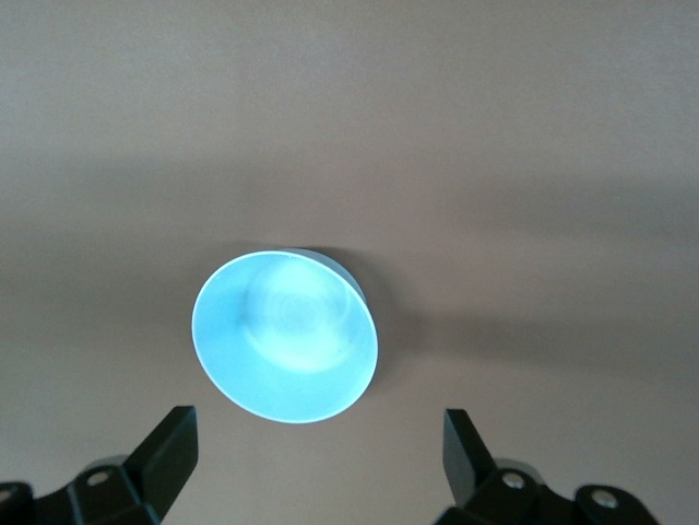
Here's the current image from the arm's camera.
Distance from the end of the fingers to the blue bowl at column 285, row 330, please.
0.148 meters

